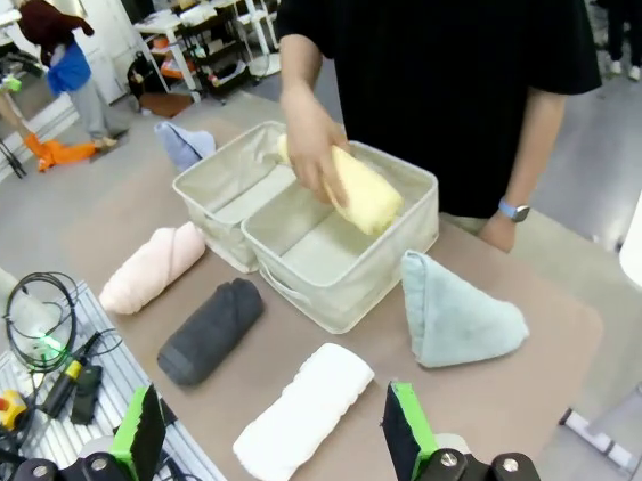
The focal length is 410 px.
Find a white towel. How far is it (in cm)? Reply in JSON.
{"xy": [306, 414], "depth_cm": 52.7}
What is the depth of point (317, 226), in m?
0.815
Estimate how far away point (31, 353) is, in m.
0.917
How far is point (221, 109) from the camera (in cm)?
302.7
